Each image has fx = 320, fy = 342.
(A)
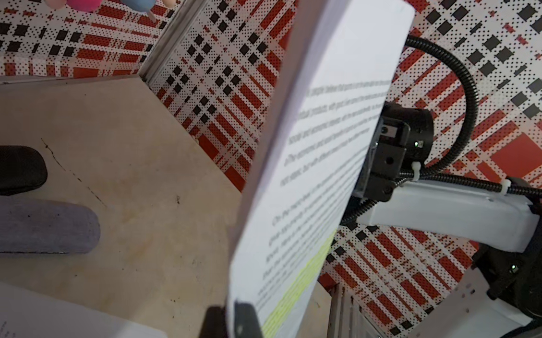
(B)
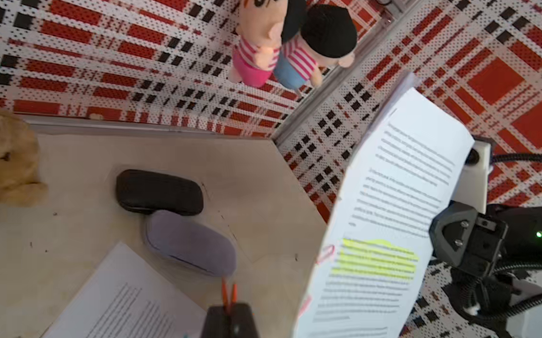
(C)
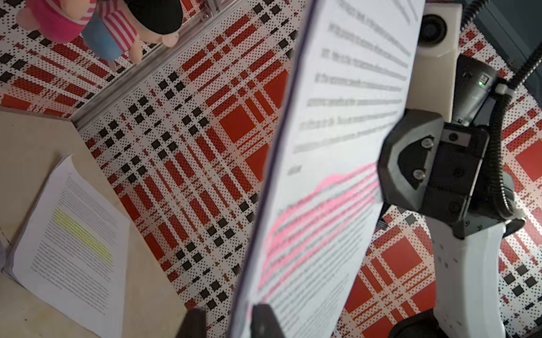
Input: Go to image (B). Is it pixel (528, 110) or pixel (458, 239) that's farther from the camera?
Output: Pixel (528, 110)
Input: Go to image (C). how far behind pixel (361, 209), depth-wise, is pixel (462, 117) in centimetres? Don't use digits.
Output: Eleven centimetres
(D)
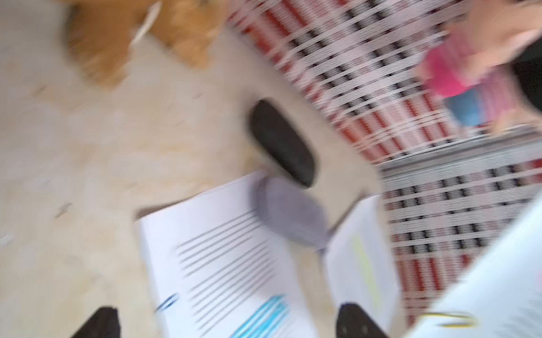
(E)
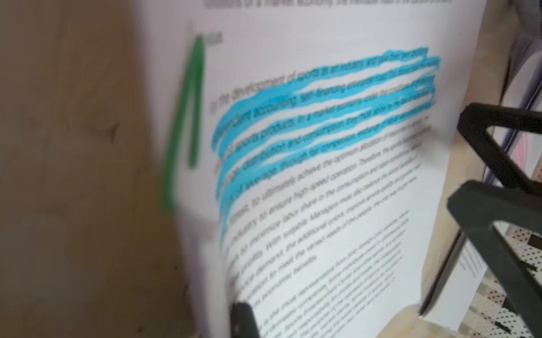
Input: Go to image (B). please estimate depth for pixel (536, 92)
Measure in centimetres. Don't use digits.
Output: Seventy-two centimetres
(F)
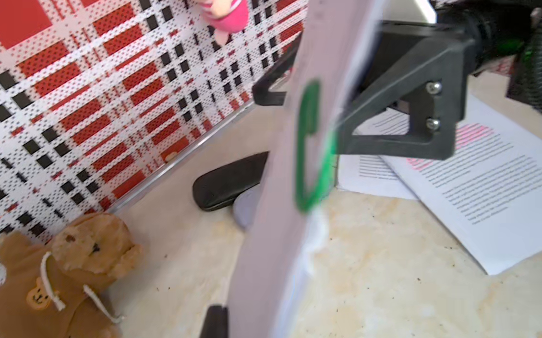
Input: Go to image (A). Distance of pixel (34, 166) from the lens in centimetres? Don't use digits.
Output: Forty centimetres
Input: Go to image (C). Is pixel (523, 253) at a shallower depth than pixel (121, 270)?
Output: Nope
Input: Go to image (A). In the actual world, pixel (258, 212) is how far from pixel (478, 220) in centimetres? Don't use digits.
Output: Forty centimetres
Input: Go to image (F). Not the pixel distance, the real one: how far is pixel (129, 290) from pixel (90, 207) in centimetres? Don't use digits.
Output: Twenty-one centimetres
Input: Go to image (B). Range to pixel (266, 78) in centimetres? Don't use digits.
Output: Fifty-six centimetres
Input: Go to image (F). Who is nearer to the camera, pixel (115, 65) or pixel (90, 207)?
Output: Pixel (115, 65)
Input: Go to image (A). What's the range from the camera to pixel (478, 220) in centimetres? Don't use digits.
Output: Forty centimetres
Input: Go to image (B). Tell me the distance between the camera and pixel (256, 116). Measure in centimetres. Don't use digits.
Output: Ninety centimetres
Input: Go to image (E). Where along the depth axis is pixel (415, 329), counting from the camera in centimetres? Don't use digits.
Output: Thirty centimetres
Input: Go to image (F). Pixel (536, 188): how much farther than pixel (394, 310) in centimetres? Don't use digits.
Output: Eight centimetres
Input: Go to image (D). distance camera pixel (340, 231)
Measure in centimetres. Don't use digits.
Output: Sixty centimetres
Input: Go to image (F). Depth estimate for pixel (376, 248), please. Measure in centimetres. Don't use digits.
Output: Forty-eight centimetres
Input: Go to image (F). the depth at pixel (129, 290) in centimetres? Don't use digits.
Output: Forty-eight centimetres
